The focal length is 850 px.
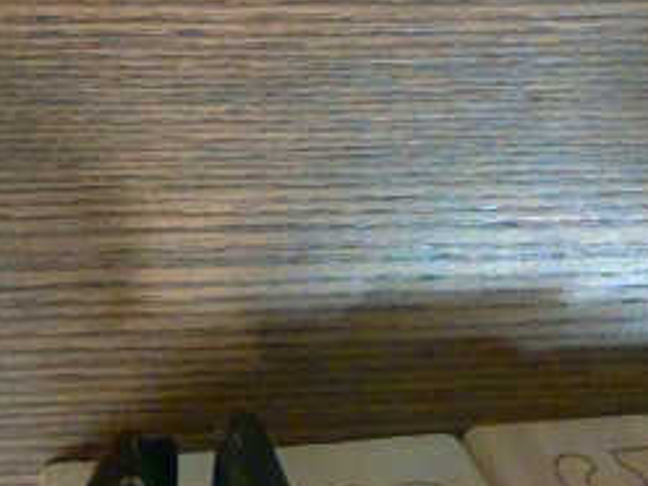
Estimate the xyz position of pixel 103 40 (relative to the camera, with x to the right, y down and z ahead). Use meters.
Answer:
(-0.026, -0.023, 0.095)

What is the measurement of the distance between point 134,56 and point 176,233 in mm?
23

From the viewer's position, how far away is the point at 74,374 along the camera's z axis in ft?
0.367

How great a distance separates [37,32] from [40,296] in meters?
0.034

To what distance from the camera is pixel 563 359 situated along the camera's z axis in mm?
129

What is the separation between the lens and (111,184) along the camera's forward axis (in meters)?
0.102

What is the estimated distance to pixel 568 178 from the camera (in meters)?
0.117

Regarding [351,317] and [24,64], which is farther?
[351,317]

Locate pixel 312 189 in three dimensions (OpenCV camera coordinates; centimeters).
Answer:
(-0.2, -0.7, 10.9)

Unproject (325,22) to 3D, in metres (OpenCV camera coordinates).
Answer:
(0.000, -0.026, 0.101)

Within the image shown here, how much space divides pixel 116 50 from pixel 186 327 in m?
0.038

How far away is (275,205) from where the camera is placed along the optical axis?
4.28 inches

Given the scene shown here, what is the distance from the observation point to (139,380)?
0.375ft

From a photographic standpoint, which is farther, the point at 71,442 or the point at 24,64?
the point at 71,442

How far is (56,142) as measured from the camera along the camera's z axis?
0.098m

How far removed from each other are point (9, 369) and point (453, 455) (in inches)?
2.43

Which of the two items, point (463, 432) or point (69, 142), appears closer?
point (69, 142)

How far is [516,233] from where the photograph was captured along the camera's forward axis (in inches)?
4.68

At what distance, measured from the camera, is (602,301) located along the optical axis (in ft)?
0.415

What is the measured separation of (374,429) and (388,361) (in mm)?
11
